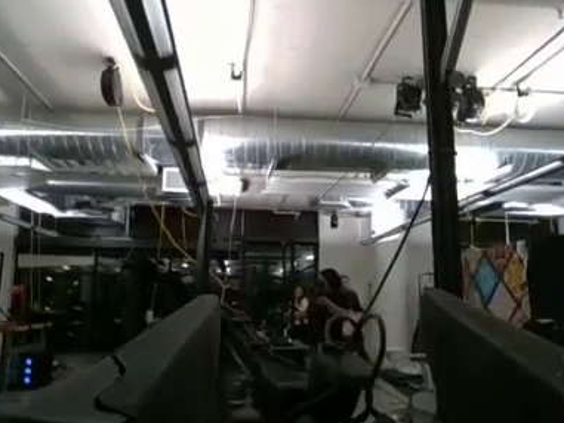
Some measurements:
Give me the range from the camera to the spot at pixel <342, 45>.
346.6 centimeters
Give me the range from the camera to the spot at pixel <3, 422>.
3.7 centimeters
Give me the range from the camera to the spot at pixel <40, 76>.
370.2 centimeters
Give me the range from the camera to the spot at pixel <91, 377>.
6.6 centimeters
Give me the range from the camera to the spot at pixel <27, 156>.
433.9 centimeters
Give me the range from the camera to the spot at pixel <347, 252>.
580.0 centimeters
